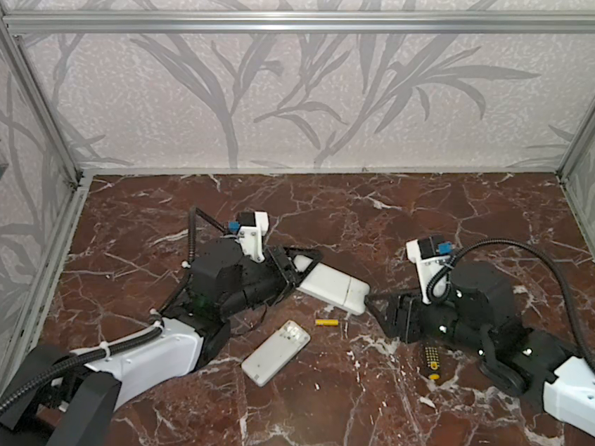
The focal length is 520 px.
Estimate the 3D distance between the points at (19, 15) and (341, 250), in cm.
77.2
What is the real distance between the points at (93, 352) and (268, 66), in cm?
74.0
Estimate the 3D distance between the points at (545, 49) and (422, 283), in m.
0.640
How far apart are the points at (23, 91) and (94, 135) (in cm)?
18.1
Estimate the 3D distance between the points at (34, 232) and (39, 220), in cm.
3.4
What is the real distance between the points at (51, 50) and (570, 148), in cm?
117.0
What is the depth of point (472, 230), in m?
1.146
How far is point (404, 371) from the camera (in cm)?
93.1
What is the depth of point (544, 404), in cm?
57.1
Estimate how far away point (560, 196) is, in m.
1.215
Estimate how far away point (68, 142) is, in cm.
121.0
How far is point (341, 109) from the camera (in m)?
1.167
